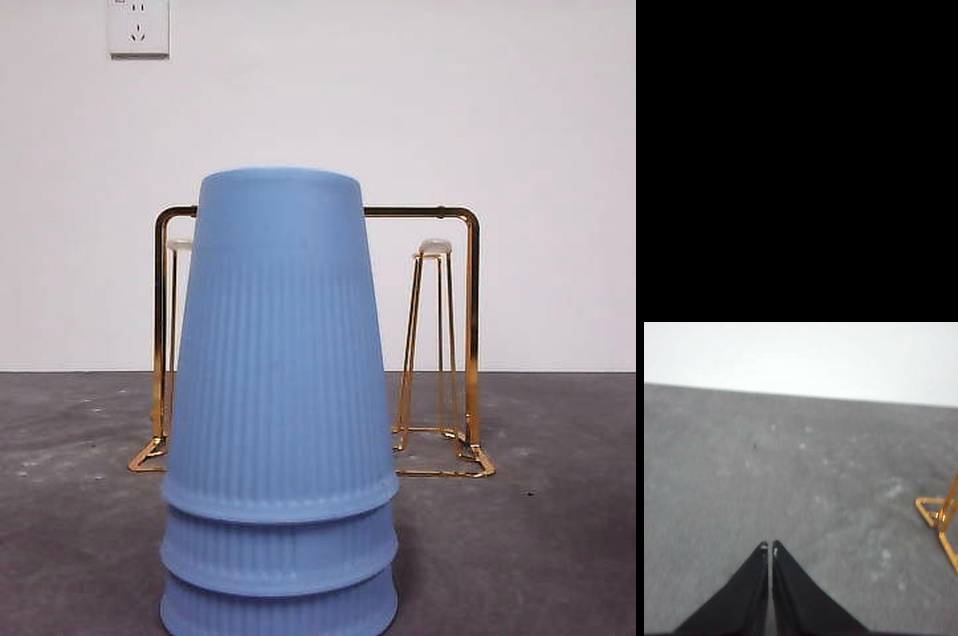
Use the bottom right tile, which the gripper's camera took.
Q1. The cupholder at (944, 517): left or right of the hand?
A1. right

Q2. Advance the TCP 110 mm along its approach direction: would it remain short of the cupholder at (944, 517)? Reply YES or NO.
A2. YES

